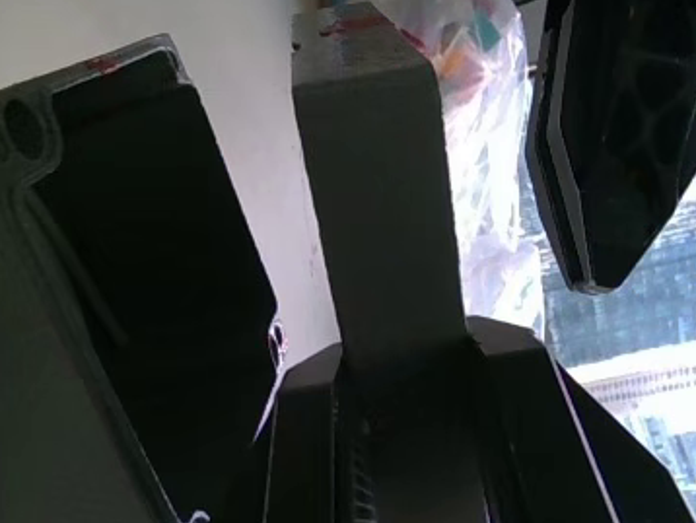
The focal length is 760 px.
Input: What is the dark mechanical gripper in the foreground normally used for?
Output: Grasping and holding objects.
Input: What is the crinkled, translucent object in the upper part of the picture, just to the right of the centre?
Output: It appears to be a clear plastic bag or wrapping with colourful contents.
Input: what is distance of the point seen at (380,222) to the camera
Give it in cm.
Output: 8.4
Input: How far from the camera would you say the surface at (448,319) is (cm)?
Output: 8.8
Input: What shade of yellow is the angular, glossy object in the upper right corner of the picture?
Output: The angular, glossy object in the upper right corner is not yellow; it is black.
